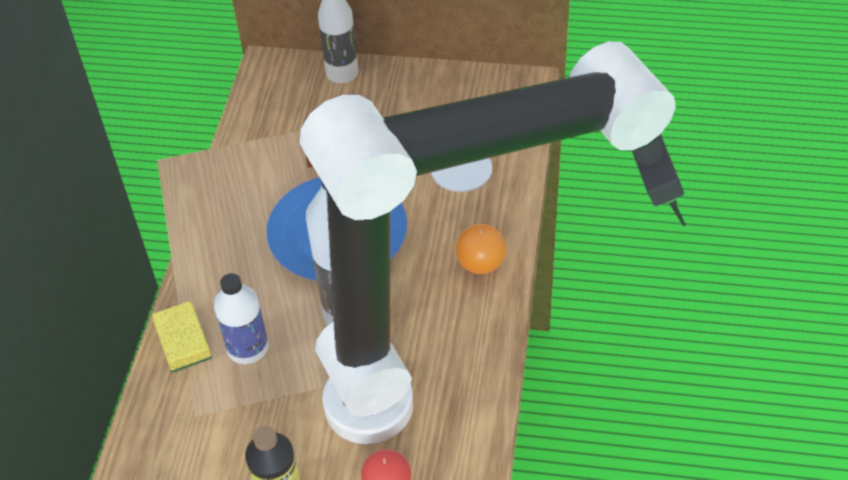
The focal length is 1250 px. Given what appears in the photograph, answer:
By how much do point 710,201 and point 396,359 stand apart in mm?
1645

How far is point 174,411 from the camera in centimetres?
183.8

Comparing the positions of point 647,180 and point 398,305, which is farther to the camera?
point 398,305

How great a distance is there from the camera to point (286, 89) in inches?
89.31

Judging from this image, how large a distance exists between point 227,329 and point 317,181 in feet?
1.220

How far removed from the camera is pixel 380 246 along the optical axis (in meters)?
1.516

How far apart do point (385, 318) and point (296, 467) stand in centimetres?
24.8

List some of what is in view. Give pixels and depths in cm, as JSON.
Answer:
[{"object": "bottle", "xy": [240, 320], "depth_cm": 180.2}]

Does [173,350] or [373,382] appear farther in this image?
[173,350]

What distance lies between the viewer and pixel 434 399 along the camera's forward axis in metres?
1.832

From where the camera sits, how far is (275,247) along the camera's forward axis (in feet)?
6.584

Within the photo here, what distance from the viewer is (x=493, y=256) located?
1.930 m

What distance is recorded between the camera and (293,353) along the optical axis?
1894mm

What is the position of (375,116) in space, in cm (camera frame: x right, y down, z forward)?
(-5.6, -14.2, 142.9)

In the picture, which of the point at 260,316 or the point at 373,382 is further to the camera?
the point at 260,316

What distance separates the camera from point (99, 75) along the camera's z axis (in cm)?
354.1

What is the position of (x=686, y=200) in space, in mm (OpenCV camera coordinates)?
(663, -100, 3148)

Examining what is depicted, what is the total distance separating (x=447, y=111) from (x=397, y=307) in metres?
0.536
